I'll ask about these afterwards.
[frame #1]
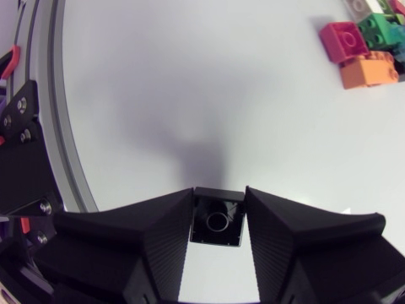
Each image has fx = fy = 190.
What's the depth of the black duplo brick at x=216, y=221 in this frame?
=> 10.0 cm
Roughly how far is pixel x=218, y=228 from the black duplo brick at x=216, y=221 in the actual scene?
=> 0.4 cm
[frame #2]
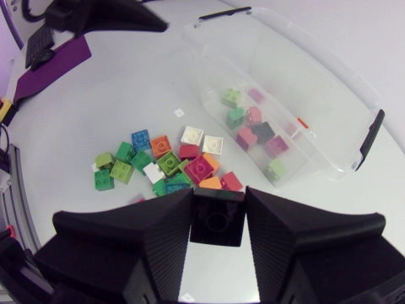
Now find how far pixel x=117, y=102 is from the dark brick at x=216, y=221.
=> 38.0 cm
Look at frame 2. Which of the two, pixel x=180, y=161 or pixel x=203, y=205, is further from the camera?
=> pixel x=180, y=161
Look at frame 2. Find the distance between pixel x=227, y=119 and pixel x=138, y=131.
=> 17.4 cm
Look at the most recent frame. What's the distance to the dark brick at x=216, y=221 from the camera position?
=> 10.3 cm
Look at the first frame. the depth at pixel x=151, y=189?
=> 15.3 cm
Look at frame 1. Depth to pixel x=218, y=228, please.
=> 9.8 cm
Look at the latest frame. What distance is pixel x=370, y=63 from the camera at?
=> 33.4 cm
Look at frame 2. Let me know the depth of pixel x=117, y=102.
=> 39.2 cm
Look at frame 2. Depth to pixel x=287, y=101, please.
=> 35.5 cm
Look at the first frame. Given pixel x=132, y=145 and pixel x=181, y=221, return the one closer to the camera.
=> pixel x=181, y=221
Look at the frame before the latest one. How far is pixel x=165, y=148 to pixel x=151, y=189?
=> 3.6 cm
